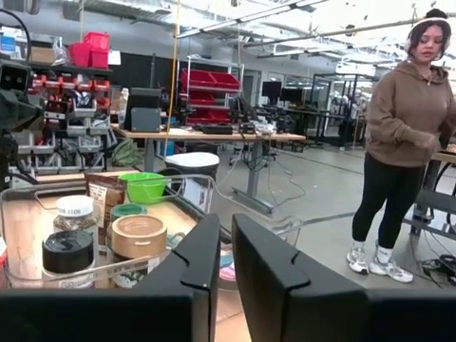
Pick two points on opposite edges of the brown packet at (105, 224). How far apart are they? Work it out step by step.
Real size ≈ 11.6 cm
Edges: (105, 177), (105, 251)
Size in pixels = 251 - 177 = 74 px
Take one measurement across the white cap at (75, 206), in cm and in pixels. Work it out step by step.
Real size ≈ 4.5 cm
Edges: (56, 206), (93, 206)
Size in pixels = 93 - 56 = 37 px
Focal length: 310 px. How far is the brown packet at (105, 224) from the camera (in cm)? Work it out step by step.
Distance from the camera = focal length · real size / size in pixels = 310 · 11.6 / 74 = 48.6 cm
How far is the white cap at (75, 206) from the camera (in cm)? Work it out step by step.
Distance from the camera = focal length · real size / size in pixels = 310 · 4.5 / 37 = 37.7 cm
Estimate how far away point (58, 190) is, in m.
0.720
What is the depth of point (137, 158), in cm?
376.5
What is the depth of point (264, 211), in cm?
306.3
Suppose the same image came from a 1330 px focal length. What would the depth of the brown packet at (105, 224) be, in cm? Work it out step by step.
Distance from the camera = focal length · real size / size in pixels = 1330 · 11.6 / 74 = 208.5 cm
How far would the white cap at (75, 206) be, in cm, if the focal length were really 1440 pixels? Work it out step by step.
Distance from the camera = focal length · real size / size in pixels = 1440 · 4.5 / 37 = 175.1 cm
